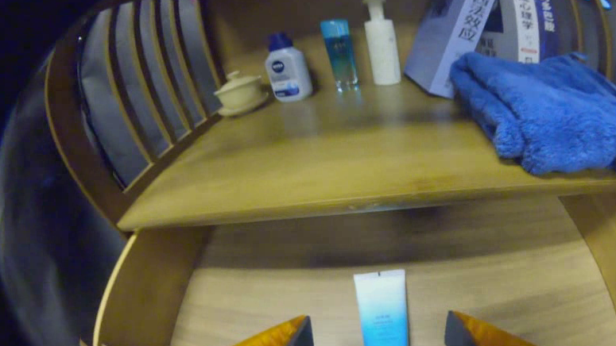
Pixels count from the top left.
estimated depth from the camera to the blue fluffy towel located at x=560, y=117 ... 4.1 inches.
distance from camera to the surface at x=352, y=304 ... 8.0 inches.
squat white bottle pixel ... x=288, y=69
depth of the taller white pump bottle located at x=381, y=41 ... 13.4 inches.
